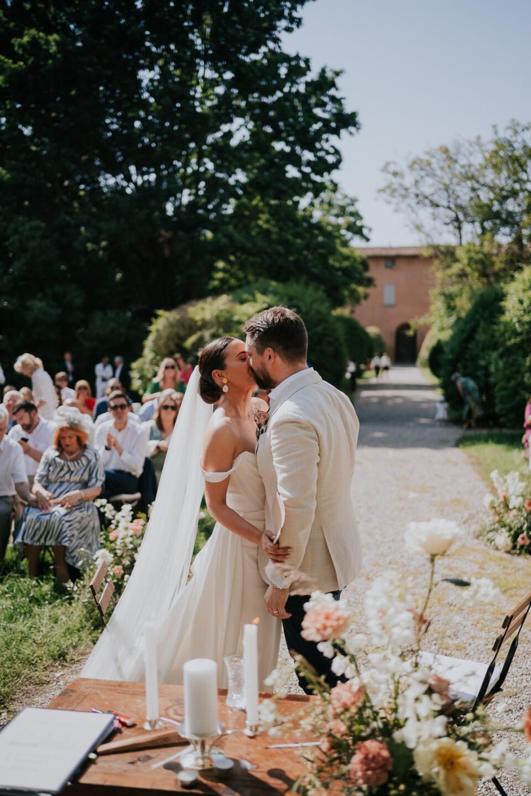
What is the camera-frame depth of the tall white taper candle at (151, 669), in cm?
203.5
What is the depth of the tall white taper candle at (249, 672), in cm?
197.9
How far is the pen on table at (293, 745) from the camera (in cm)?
204.7
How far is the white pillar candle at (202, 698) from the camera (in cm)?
190.6
